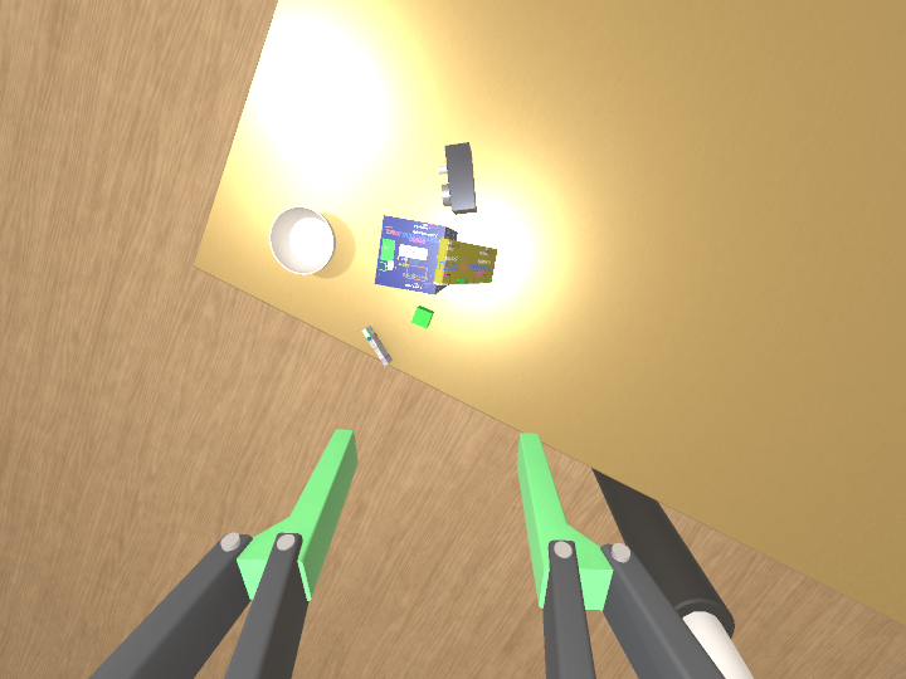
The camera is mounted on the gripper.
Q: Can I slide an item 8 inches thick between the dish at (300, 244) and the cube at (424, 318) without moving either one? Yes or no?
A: No.
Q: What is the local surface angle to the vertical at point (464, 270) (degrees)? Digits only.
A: 19
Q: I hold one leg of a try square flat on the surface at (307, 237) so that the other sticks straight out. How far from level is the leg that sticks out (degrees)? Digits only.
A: 90
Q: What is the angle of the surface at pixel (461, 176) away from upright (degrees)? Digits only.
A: 90
